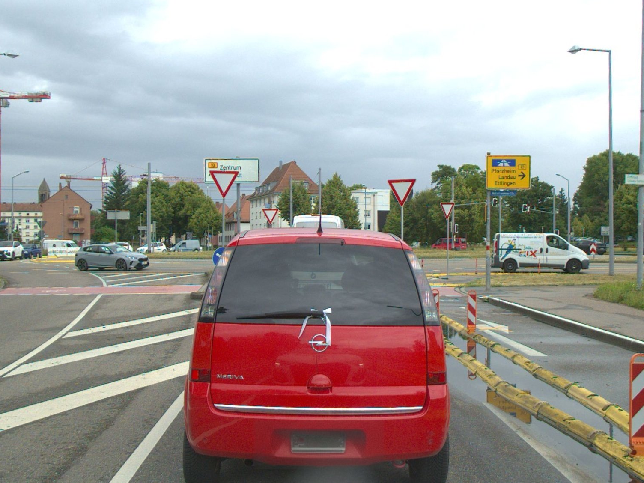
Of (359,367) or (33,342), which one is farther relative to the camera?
(33,342)

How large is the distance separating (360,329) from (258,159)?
65.2ft

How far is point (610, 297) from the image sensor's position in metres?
17.7

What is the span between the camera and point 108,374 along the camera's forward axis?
8.23 meters

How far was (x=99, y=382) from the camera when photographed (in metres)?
7.65

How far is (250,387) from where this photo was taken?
3934 mm

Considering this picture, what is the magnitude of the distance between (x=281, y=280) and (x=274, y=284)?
31cm

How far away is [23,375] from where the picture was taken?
27.2ft

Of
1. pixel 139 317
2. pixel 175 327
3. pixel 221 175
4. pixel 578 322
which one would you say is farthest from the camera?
pixel 221 175

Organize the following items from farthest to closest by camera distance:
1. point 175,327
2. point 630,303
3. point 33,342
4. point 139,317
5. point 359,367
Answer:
point 630,303 > point 139,317 > point 175,327 > point 33,342 > point 359,367

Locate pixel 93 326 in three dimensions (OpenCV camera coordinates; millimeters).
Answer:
(-4391, 1564, 13298)

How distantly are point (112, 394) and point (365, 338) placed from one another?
13.5 ft

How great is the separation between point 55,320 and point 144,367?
22.5 ft

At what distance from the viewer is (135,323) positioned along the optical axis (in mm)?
13567

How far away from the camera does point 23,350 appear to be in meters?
10.4

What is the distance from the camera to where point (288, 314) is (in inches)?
154

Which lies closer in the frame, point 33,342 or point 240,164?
point 33,342

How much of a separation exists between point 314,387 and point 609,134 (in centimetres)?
2990

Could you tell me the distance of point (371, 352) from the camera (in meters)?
3.88

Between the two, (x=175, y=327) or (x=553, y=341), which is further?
(x=175, y=327)

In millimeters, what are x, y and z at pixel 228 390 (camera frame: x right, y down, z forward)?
(-529, 805, 3932)

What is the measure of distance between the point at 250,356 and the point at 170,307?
13.1 m

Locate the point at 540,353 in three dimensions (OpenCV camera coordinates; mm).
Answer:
(3214, 1571, 10167)
